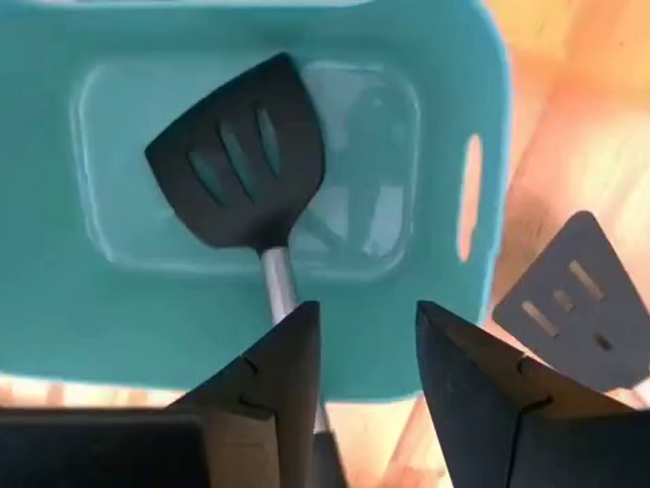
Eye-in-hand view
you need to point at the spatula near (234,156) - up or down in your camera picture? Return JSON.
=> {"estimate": "up"}
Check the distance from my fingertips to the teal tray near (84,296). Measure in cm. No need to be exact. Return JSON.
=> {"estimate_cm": 24}
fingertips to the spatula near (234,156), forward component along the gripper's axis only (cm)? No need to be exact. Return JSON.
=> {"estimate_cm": 18}
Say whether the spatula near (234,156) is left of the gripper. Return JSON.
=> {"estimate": true}
